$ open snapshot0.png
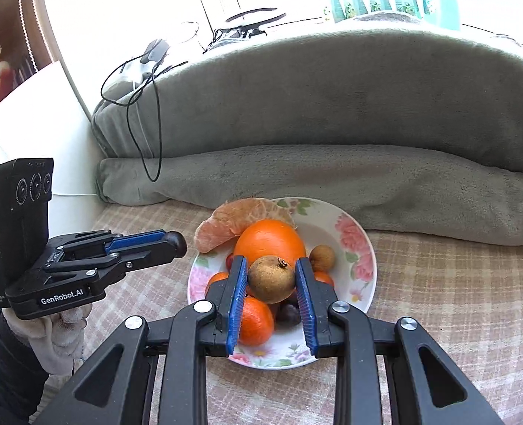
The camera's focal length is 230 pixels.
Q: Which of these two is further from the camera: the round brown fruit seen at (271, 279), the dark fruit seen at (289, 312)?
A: dark fruit
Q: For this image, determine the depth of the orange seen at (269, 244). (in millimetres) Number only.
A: 180
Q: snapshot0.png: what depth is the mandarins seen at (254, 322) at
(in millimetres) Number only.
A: 154
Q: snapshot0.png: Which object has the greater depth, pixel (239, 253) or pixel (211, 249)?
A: pixel (211, 249)
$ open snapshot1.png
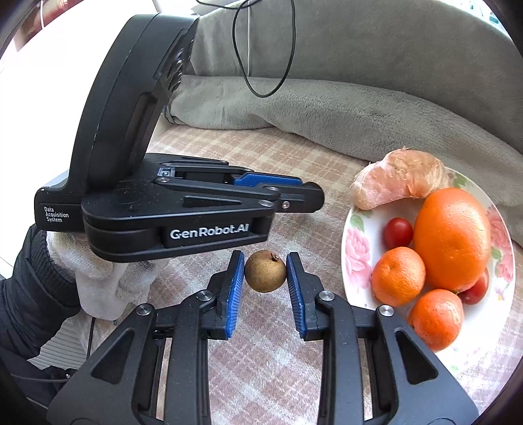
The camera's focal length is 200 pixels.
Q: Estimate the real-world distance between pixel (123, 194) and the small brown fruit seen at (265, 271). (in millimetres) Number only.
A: 84
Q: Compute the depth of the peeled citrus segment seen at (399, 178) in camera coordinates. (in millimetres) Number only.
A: 120
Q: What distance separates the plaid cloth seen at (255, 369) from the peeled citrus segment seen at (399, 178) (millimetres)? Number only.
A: 175
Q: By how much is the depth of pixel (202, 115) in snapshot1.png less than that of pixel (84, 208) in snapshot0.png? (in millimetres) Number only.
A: 122
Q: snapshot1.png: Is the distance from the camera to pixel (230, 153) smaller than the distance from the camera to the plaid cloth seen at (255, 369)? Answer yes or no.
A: No
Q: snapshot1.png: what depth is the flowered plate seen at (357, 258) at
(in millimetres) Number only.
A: 121
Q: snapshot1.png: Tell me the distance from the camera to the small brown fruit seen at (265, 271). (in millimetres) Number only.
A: 112
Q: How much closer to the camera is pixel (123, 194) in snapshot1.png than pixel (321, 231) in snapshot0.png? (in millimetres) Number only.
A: 165
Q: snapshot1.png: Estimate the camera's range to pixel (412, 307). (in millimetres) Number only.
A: 86
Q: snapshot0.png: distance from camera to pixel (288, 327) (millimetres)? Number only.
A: 182
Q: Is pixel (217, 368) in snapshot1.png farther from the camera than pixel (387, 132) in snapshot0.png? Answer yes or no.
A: No
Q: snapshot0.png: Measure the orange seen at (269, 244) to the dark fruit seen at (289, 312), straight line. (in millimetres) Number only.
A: 63
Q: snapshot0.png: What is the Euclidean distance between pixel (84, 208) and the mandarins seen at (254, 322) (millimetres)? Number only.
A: 528
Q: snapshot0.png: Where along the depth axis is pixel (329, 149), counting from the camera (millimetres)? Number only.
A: 232
